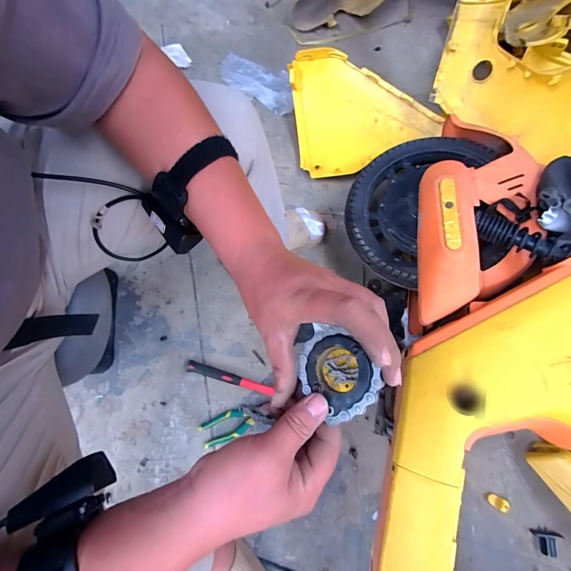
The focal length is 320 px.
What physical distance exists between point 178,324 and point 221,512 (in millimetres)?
650

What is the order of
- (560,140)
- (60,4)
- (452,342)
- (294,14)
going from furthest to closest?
(294,14) > (560,140) > (452,342) > (60,4)

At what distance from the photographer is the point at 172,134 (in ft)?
0.910

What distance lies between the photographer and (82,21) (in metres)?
0.233

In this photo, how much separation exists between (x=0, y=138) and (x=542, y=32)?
1120 millimetres

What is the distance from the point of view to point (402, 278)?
0.688 m

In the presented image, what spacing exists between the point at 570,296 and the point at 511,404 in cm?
19.8

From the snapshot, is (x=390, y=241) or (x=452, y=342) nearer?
(x=452, y=342)

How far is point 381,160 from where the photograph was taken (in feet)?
2.562

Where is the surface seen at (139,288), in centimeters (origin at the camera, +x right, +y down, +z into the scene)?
(-38.7, 0.7, 84.6)

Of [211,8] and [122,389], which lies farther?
[211,8]

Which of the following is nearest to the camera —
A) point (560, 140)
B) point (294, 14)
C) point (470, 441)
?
point (470, 441)

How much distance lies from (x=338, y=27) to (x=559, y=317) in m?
1.078

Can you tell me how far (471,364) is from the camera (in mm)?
519

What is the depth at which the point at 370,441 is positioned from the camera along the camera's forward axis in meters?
0.735

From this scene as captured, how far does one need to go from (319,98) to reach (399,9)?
0.522 metres

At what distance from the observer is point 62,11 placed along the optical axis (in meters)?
0.220

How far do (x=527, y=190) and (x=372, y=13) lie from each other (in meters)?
0.850

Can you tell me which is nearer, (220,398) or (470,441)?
(470,441)

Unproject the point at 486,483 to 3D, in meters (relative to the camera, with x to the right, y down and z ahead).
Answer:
(0.459, 0.454, 0.721)

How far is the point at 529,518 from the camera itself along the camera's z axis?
0.687 metres

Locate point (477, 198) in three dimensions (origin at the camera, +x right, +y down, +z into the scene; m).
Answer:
(0.373, -0.170, 0.609)

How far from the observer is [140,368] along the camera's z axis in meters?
0.795
